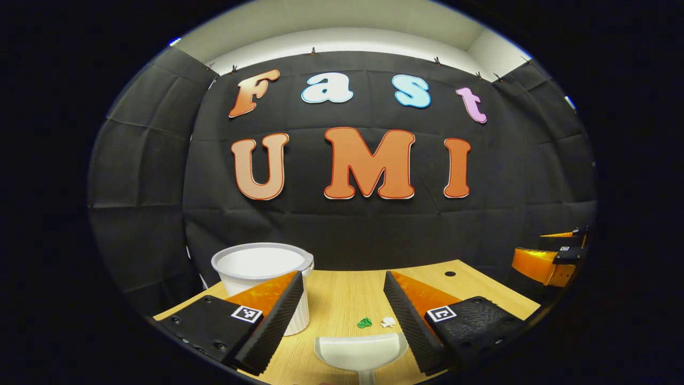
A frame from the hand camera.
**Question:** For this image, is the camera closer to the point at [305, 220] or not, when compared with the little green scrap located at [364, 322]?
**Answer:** no

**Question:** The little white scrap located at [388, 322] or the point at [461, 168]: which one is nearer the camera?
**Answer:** the little white scrap located at [388, 322]

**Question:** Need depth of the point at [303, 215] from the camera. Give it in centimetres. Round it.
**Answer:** approximately 67 cm

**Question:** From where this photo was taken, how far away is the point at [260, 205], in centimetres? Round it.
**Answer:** approximately 67 cm

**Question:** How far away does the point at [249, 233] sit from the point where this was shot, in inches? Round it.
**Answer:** approximately 27 in

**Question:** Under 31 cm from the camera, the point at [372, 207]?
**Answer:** no

